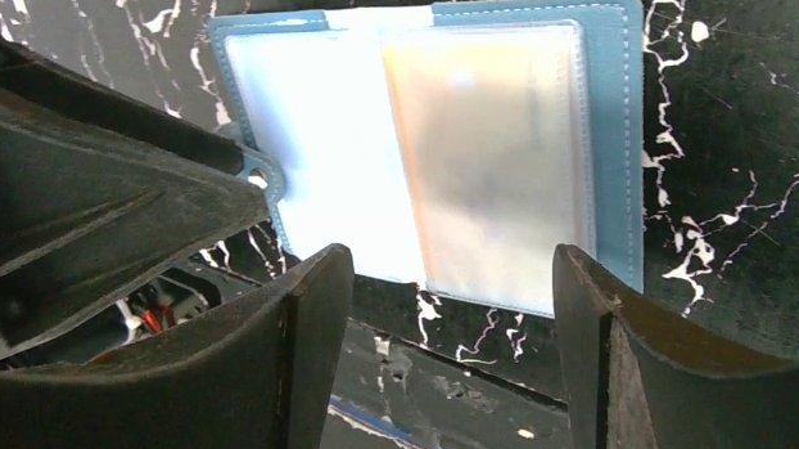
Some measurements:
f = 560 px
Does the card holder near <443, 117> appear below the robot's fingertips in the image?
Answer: no
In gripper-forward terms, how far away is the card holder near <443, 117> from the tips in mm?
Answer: 48
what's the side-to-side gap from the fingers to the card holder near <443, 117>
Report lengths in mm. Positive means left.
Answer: +2
